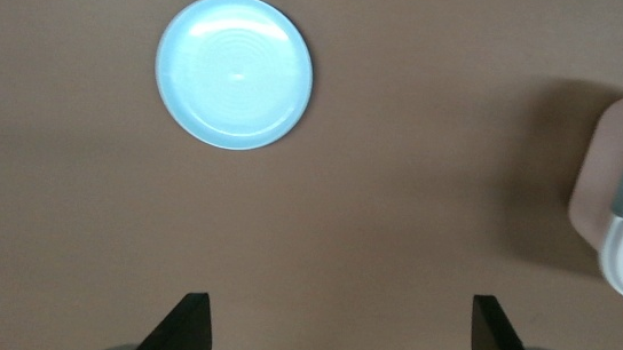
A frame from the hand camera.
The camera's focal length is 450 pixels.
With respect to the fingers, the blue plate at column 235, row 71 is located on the left.
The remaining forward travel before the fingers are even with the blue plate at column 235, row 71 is 15.6 inches.
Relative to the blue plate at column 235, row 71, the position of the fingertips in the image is lower.
